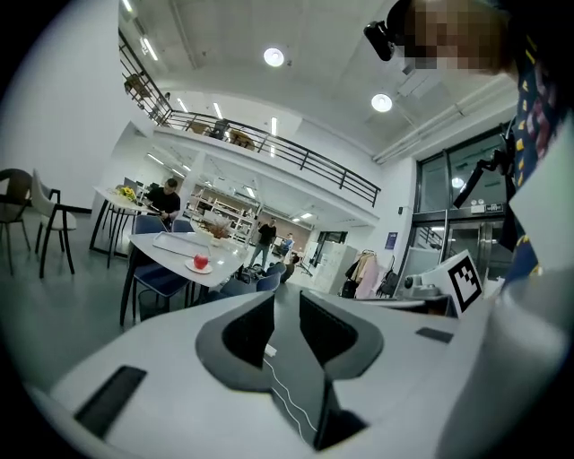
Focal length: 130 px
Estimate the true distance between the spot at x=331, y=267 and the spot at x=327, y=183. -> Around 2.75 metres.
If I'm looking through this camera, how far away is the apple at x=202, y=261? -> Around 0.64 metres.
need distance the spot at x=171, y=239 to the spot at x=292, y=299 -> Around 2.53 metres.
